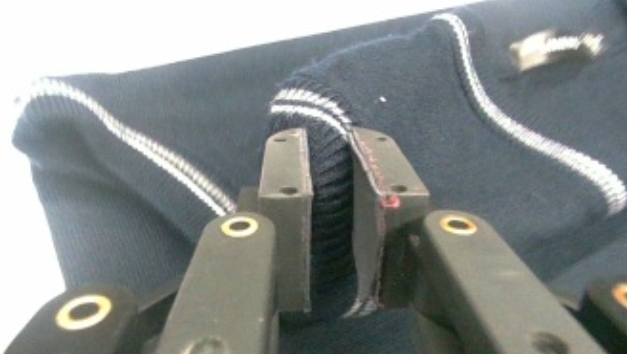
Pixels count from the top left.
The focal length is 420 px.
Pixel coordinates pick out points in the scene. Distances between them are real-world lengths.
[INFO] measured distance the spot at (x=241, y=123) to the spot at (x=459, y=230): 5 inches
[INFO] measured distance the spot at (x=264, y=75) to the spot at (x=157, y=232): 4 inches
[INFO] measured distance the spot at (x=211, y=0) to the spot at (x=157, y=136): 4 inches
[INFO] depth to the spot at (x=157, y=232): 6 inches
